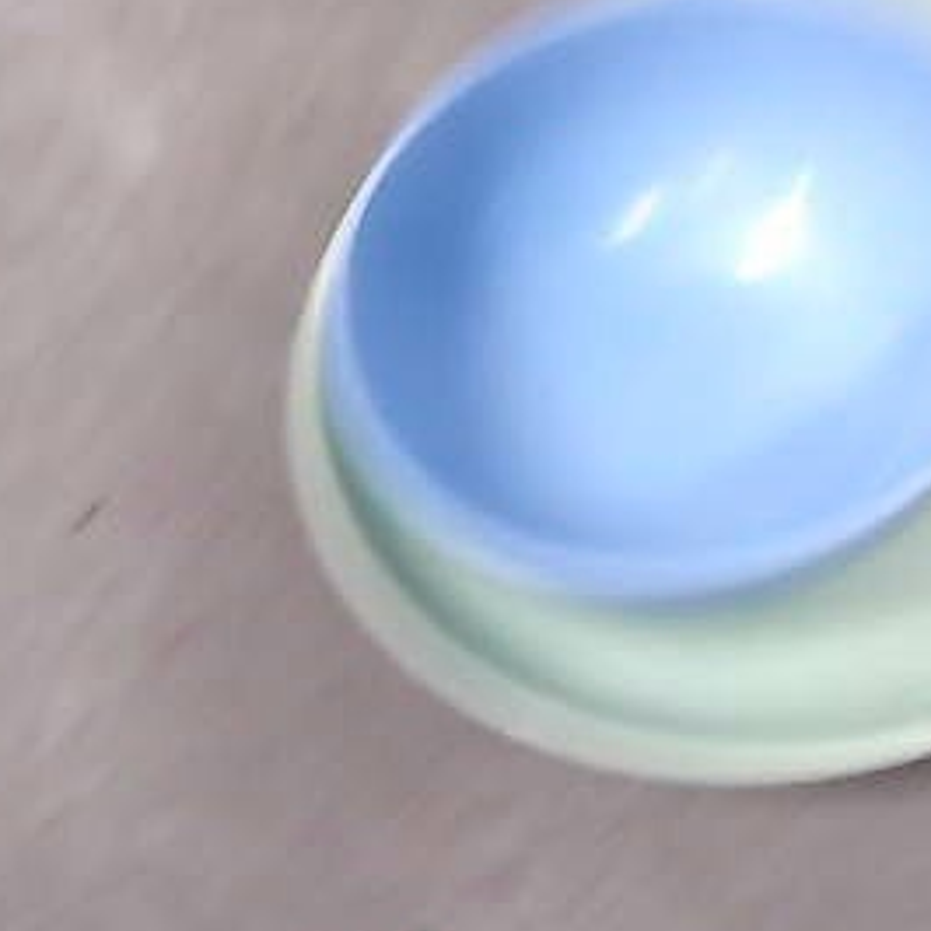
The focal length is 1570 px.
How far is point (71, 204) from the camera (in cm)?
42.3
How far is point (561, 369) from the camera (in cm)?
35.1
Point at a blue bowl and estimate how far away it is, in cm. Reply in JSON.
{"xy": [698, 274], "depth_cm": 35.3}
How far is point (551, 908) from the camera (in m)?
0.311
